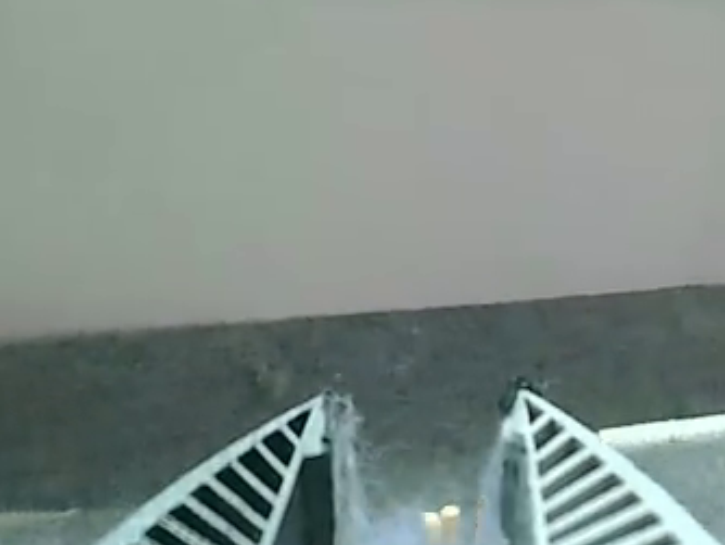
How far from the camera would you say point (467, 196) is?
a: 29.1 centimeters
b: 49.7 centimeters
c: 17.0 centimeters
b

Is it point (671, 422) or point (272, 53) that's farther from the camera?
a: point (272, 53)
b: point (671, 422)
b

Depth check: is point (658, 537) in front of point (61, 396) from the camera's point of view?
a: No
b: Yes
b

From the camera, how far is point (558, 163)?
a: 93.8 centimeters
b: 49.6 centimeters
c: 177.6 centimeters
d: 336.3 centimeters
b

Estimate the camera's range to point (24, 268).
a: 88.9 centimeters
b: 173.3 centimeters
c: 45.6 centimeters
d: 338.0 centimeters
c

What is the direct line distance between point (61, 396) and point (558, 163)?
a: 82.4 centimeters
b: 39.1 centimeters
c: 56.8 centimeters
d: 26.9 centimeters
d

Could you work out the distance between point (272, 53) and point (24, 268)?
a: 3.2 centimeters
b: 34.0 centimeters
c: 7.1 centimeters
d: 15.5 centimeters
d

